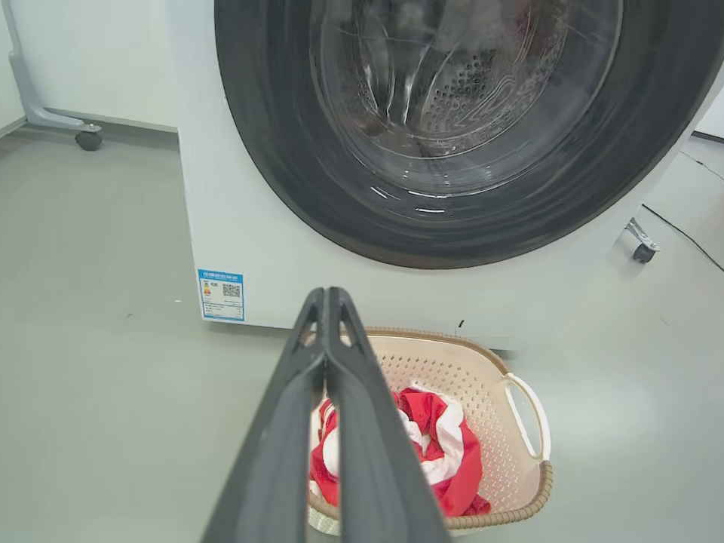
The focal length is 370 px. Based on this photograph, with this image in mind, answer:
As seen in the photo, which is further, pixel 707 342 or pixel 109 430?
pixel 707 342

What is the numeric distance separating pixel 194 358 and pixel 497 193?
20.99 inches

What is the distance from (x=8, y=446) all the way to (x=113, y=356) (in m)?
0.182

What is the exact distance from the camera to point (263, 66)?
0.366 m

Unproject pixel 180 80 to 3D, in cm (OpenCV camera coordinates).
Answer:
(-19.9, -21.2, 38.6)

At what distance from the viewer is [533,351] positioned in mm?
783

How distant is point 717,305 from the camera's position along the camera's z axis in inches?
44.97

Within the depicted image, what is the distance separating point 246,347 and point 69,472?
12.27 inches

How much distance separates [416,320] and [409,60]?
15.02 inches

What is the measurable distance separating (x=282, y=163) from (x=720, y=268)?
1591 millimetres

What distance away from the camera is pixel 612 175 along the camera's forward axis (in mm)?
456

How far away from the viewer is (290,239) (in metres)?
0.517

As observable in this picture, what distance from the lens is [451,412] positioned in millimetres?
541

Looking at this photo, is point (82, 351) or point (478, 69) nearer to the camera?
point (478, 69)

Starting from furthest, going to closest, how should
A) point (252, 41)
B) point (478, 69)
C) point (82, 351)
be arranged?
point (82, 351) → point (478, 69) → point (252, 41)

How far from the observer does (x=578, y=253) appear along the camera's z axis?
1.792 ft

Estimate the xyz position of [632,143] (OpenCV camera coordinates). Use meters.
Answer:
(0.303, -0.143, 0.435)

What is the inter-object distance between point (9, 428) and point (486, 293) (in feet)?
2.371

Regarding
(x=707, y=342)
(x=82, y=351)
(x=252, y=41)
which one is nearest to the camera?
(x=252, y=41)

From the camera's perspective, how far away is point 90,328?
58.3 cm

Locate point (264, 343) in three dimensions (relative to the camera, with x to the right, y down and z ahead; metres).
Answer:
(-0.181, 0.134, 0.661)

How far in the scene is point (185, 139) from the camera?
42.8 centimetres

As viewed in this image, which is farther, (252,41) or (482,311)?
(482,311)
